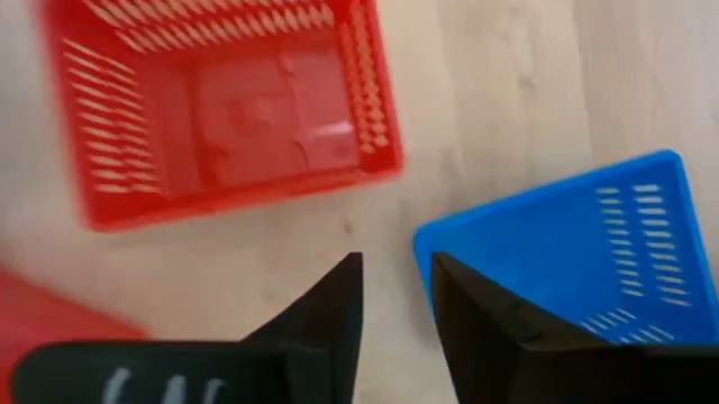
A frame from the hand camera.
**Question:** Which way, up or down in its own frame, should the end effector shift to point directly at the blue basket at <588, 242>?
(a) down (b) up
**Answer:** a

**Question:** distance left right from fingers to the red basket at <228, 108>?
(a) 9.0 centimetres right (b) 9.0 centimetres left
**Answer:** b

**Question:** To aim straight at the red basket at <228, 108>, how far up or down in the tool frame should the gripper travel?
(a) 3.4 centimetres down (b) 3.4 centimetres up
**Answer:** b

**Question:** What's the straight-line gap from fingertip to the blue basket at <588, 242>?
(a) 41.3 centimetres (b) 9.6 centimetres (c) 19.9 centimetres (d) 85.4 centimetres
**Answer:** c

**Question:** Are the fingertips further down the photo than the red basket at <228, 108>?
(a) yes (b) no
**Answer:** a

